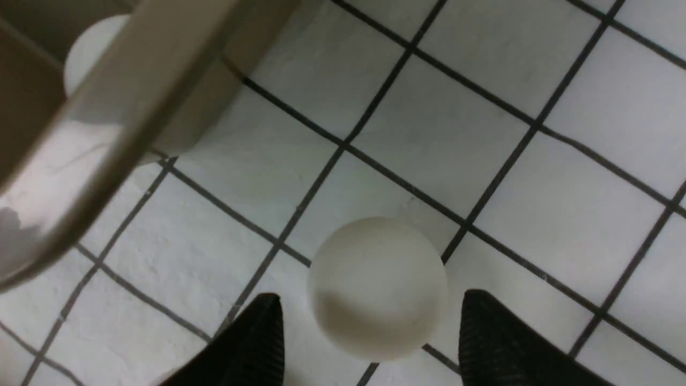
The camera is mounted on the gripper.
Comparing how far the spot at pixel <216, 18> and the spot at pixel <290, 338> are from the camera, the farther is the spot at pixel <290, 338>.
In this image, the depth of the spot at pixel <624, 164> is roughly 13.9 centimeters.
Seen from the camera, the spot at pixel <182, 69> lies at a depth of 6.8 centimeters.
Measured from the camera, the spot at pixel <118, 165> is 7.0 centimeters away.
